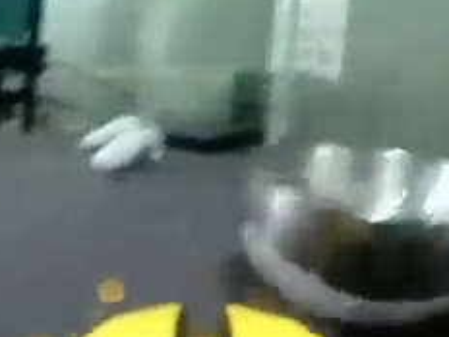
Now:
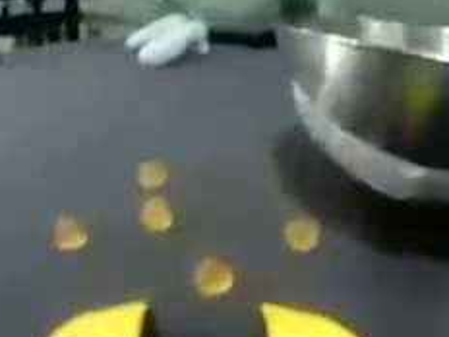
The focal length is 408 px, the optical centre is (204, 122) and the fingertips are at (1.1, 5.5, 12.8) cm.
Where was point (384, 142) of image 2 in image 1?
[323, 274]
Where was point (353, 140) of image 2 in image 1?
[295, 270]
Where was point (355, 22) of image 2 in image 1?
[303, 151]
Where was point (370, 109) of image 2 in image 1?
[311, 246]
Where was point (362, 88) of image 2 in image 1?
[304, 228]
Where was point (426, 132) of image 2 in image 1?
[360, 268]
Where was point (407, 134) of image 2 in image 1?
[342, 269]
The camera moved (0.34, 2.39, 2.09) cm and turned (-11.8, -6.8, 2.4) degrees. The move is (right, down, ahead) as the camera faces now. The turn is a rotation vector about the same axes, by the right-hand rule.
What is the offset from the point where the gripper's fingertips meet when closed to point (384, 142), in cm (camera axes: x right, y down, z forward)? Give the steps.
Match in image 1: (323, 274)
Lens distortion: too large to triangulate
Depth by eye: about 15.6 cm
Right of the camera: about 7.4 cm
Down from the camera: about 0.8 cm
From the fingertips = (right, down, depth) - fingertips = (7.4, 0.8, 15.6) - (1.1, 5.5, 12.8) = (6.3, -4.7, 2.8) cm
Between the fingers? no
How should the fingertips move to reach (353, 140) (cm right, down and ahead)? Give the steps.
Match in image 1: (295, 270)
Lens distortion: too large to triangulate
Depth by eye: about 17.0 cm
Right of the camera: about 6.5 cm
Down from the camera: about 0.8 cm
From the fingertips = (right, down, depth) - fingertips = (6.5, 0.8, 17.0) - (1.1, 5.5, 12.8) = (5.4, -4.7, 4.2) cm
Between the fingers? no
